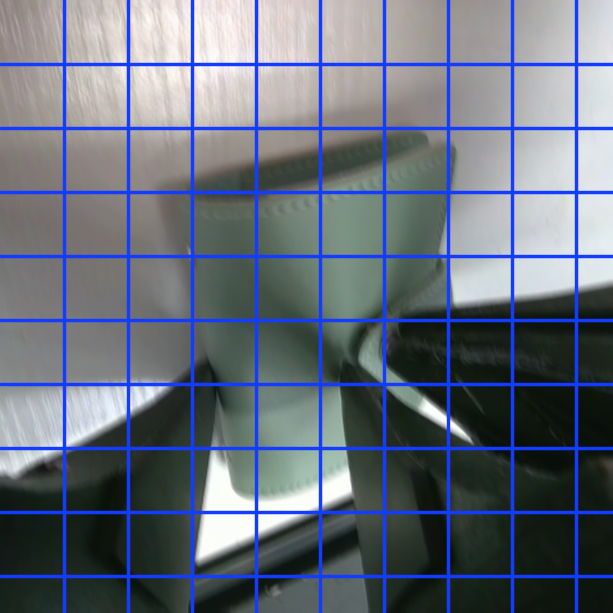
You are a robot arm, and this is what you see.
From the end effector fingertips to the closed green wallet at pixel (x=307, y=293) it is 3.3 cm.
